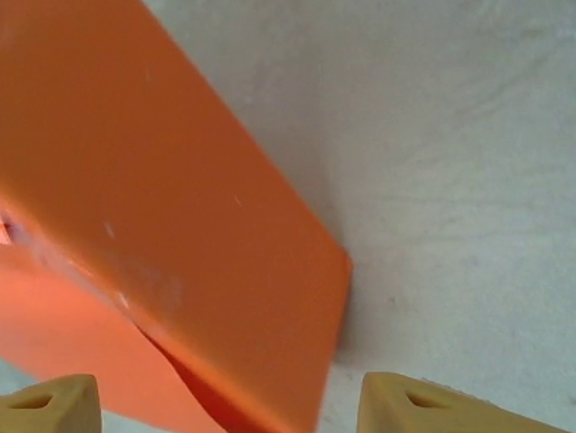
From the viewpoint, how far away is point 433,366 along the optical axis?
19.2cm

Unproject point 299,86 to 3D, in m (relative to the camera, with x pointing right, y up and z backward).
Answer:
(0.004, 0.054, -0.233)

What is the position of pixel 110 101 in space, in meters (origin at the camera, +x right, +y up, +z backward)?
(-0.043, 0.027, -0.130)

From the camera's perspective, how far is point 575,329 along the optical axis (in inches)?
6.43

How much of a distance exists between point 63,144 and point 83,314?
50 mm

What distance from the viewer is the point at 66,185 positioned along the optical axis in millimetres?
119

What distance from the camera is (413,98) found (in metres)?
0.20

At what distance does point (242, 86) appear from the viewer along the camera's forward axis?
25.6 centimetres

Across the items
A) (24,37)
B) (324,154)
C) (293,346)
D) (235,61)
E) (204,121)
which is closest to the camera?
(24,37)

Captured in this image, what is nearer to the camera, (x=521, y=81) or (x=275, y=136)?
(x=521, y=81)

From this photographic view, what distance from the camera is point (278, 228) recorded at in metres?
0.18

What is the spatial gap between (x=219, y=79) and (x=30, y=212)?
16.9 centimetres

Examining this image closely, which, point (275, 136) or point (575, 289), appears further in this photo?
point (275, 136)

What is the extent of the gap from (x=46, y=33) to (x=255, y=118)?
0.453 feet

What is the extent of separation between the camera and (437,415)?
3.11 inches

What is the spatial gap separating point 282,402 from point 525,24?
134mm

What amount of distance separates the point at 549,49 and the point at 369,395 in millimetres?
124

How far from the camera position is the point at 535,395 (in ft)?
0.56

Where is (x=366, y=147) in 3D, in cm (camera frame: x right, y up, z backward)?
(2.8, 2.6, -21.0)

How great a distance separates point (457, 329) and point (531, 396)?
0.090ft

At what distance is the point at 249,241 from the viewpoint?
0.17 m

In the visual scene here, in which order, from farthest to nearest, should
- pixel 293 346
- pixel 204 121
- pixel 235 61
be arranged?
pixel 235 61 > pixel 293 346 > pixel 204 121
